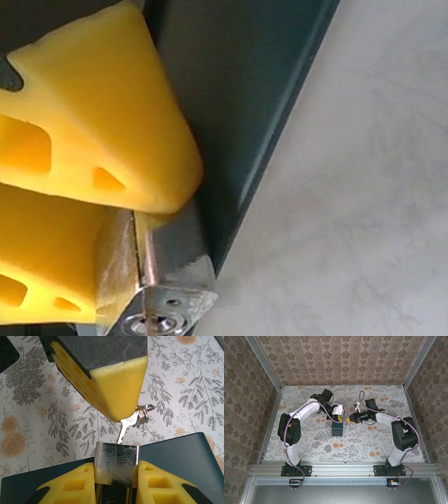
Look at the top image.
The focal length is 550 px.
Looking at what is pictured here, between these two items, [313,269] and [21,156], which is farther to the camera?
[313,269]

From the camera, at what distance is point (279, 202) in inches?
4.07

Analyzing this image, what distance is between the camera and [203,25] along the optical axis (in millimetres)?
107

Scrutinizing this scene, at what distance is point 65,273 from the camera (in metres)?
0.11

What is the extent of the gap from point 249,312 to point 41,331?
415 mm

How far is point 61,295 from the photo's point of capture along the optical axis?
111 mm

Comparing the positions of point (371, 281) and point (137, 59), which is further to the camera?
point (371, 281)

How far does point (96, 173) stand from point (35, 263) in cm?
3.3

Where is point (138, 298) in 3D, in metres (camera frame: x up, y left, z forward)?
(-0.023, 0.015, 0.094)

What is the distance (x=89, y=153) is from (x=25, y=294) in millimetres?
49

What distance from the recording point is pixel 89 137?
0.09 meters

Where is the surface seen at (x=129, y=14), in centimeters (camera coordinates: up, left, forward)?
(2.8, 1.7, 10.1)

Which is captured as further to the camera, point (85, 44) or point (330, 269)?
point (330, 269)

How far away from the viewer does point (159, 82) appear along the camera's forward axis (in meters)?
0.10

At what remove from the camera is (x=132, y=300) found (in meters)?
0.09

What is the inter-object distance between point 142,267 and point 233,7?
1.88 inches

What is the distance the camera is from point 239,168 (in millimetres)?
99

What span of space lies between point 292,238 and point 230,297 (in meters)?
0.02

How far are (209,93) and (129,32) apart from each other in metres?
0.02

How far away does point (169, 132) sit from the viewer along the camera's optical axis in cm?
10.1

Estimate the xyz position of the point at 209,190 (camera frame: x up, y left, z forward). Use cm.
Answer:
(-0.4, 0.3, 10.6)
